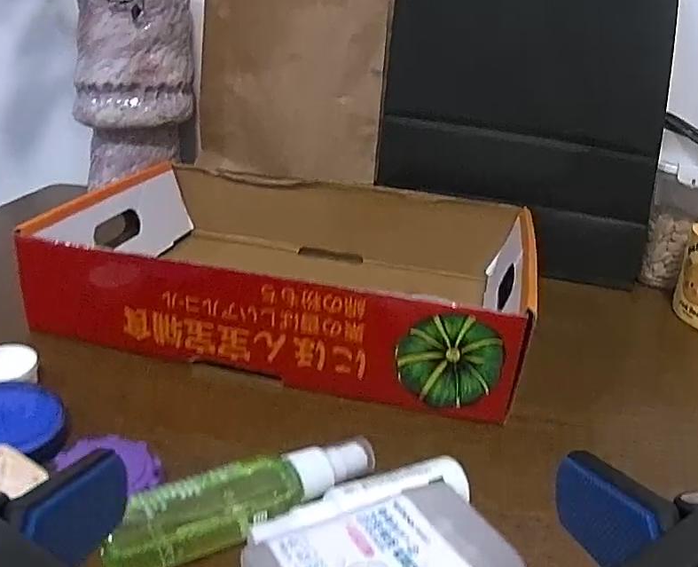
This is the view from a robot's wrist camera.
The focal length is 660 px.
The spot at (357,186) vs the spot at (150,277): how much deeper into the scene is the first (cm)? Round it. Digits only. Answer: 19
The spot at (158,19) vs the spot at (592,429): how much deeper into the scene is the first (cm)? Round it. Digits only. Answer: 24
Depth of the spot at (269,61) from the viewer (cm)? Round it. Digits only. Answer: 64
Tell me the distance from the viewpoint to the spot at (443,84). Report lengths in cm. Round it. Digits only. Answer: 57
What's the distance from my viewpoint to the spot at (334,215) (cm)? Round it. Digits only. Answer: 58
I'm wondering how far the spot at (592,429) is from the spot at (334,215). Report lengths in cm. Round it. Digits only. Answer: 30
